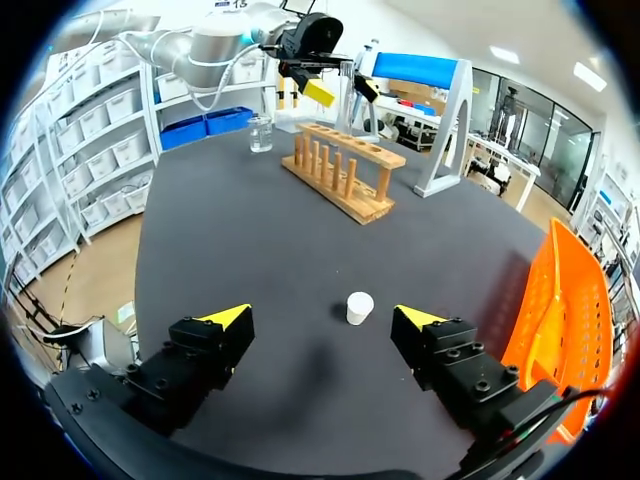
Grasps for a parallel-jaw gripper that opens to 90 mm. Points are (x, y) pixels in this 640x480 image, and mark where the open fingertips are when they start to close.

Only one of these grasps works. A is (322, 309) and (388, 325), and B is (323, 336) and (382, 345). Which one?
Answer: A

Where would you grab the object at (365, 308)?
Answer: [[333, 306], [379, 321]]

